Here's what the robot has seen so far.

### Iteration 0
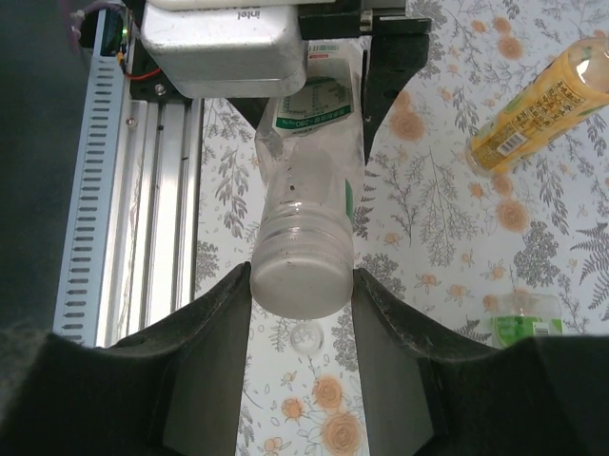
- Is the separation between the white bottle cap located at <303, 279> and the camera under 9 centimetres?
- No

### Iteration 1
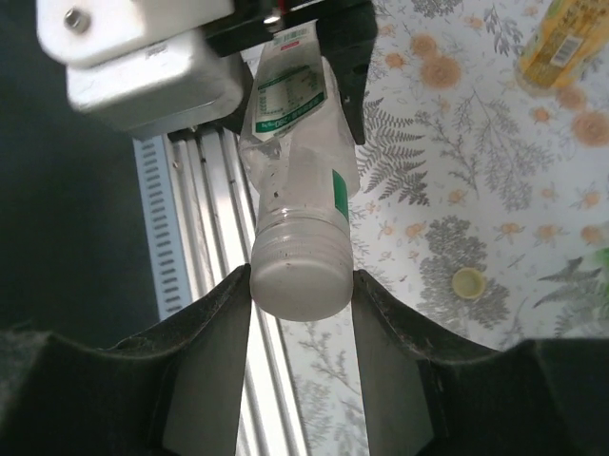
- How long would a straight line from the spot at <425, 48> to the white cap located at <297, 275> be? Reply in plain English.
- distance from the spot at <425, 48> to the white cap located at <297, 275> is roughly 42.0 centimetres
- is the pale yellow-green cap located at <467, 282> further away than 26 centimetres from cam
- Yes
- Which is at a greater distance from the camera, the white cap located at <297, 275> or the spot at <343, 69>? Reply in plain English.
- Between the white cap located at <297, 275> and the spot at <343, 69>, the more distant from the lens is the spot at <343, 69>.
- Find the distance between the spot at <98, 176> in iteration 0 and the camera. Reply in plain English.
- From the lens, the spot at <98, 176> in iteration 0 is about 40.9 centimetres away.
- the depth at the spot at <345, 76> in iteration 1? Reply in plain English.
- By my estimate, the spot at <345, 76> in iteration 1 is 17.6 centimetres from the camera.
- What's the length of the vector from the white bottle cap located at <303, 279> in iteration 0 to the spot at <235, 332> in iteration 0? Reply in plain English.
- The straight-line distance between the white bottle cap located at <303, 279> in iteration 0 and the spot at <235, 332> in iteration 0 is 3.3 centimetres.
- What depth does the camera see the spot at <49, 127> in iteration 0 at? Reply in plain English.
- The photo places the spot at <49, 127> in iteration 0 at a depth of 41.6 centimetres.
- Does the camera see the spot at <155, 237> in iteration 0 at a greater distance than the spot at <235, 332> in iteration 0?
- Yes
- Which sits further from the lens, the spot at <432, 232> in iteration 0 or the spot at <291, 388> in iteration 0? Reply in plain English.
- Of the spot at <291, 388> in iteration 0 and the spot at <432, 232> in iteration 0, the one sitting further away is the spot at <432, 232> in iteration 0.
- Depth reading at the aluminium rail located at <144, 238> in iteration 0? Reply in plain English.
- The estimated depth of the aluminium rail located at <144, 238> in iteration 0 from the camera is 39.7 centimetres.
